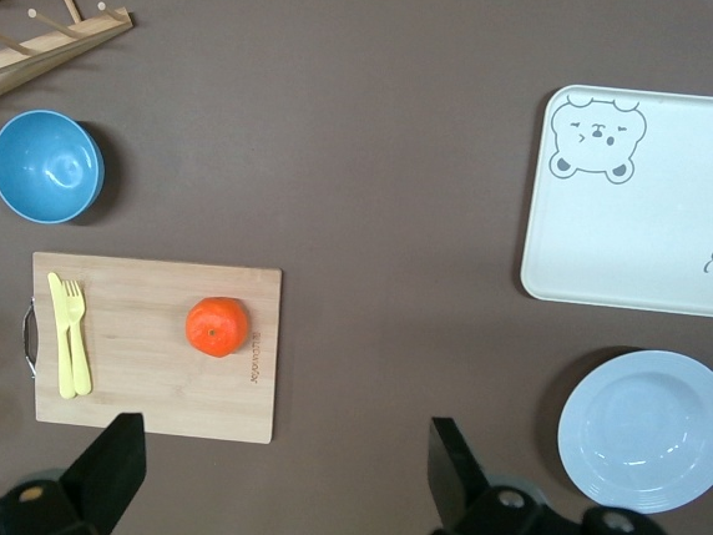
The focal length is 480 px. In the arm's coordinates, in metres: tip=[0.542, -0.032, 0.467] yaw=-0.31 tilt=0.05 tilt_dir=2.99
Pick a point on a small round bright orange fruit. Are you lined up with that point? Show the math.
Small round bright orange fruit: at (218, 324)
Where the gripper would land: (327, 273)
Error right in the picture ≈ -0.129 m
Error up in the picture ≈ -0.052 m
Picture right, in the arm's axes = (cos(yaw), sin(yaw)) = (cos(-0.31), sin(-0.31)) = (0.952, -0.305)
Picture up, in the arm's axes = (-sin(yaw), cos(yaw)) = (0.305, 0.952)
Move = error right × picture right + error up × picture up = -0.129 × (0.952, -0.305) + (-0.052) × (0.305, 0.952) = (-0.139, -0.010) m
Goal = tip + move = (0.542, -0.032) + (-0.139, -0.010) = (0.403, -0.042) m
Length of the move = √((-0.139)² + (-0.010)²) = 0.139 m
Lined up (within 0.02 m)? 0.139 ≥ 0.02, so no
